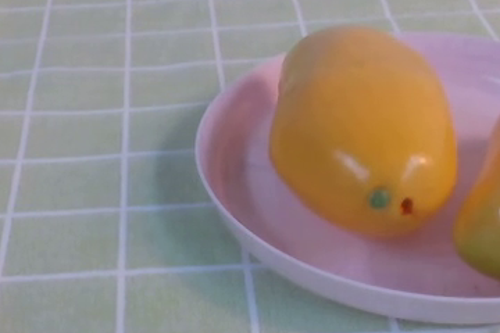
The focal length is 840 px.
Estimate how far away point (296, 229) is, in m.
0.34
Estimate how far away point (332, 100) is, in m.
0.31
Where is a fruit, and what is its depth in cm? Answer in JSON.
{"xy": [363, 140], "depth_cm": 29.5}
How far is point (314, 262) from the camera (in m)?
0.32
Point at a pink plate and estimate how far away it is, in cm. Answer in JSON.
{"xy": [414, 279], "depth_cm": 31.1}
